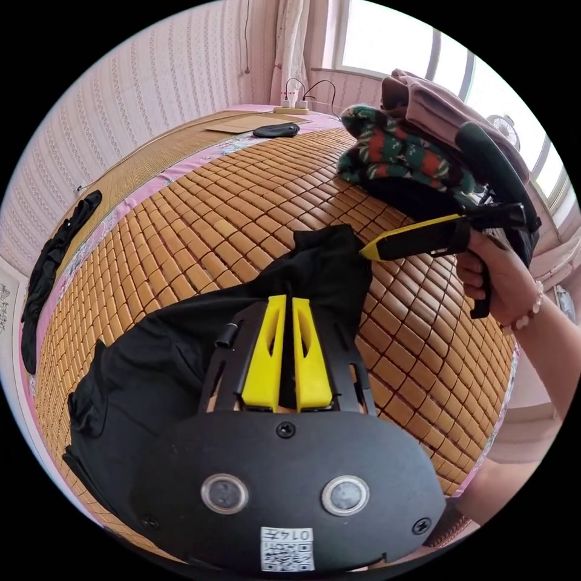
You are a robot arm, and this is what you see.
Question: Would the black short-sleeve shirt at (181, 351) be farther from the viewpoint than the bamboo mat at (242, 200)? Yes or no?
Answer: no

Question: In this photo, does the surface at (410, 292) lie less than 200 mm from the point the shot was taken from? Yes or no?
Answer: no

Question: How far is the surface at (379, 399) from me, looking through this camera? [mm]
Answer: 200

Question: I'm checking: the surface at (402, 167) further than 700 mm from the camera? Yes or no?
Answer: no

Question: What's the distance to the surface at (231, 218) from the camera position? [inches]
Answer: 12.7

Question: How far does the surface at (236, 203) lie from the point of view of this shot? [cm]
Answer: 34.4

